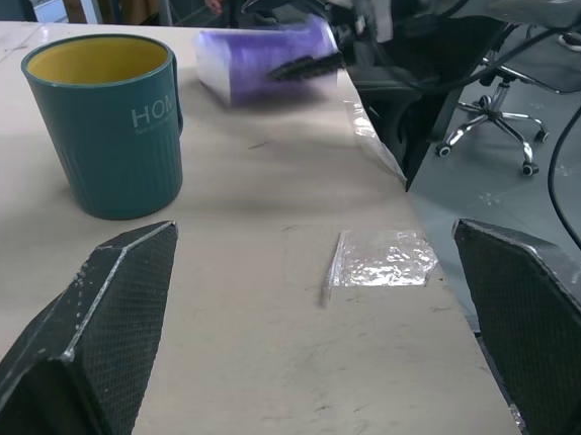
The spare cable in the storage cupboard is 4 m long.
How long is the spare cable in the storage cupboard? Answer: The spare cable is 4 m long.
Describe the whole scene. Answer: A dark green mug with a yellow inside stands on a pale, scuffed table, with a blurry purple and white package further back. Dark gripper fingers show at the lower left and right, and a piece of clear tape or plastic is stuck to the table. Beyond the table there is a grey floor with the wheeled base of a chair.
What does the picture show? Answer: It shows a gripper's view of a pale table with a dark green mug and a blurry purple and white package on it.
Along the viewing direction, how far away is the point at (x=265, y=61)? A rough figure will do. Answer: 368 mm
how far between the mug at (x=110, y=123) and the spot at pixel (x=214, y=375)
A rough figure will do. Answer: 147 mm
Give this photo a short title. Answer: Green mug on a worn tabletop
